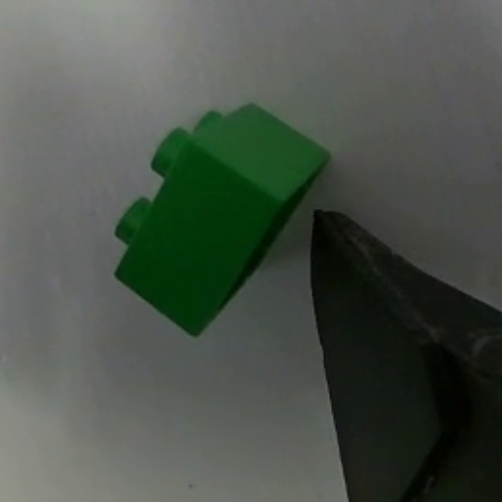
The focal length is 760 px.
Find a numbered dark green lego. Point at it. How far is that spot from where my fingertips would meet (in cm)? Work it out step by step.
Where the fingertips would meet: pixel (142, 228), depth: about 14.9 cm
Numbered dark green lego: pixel (237, 173), depth: about 12.2 cm
Forward = object depth - fingertip depth = 12.2 - 14.9 = -2.7 cm
Right of the fingertips: about 1.6 cm
Down from the fingertips: about -1.2 cm
Straight-line distance = sqrt(forward^2 + right^2 + down^2) = sqrt((-2.7)^2 + 1.6^2 + (-1.2)^2) = 3.4 cm
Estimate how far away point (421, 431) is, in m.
0.082
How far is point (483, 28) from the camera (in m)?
0.131
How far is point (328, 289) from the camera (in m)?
0.131
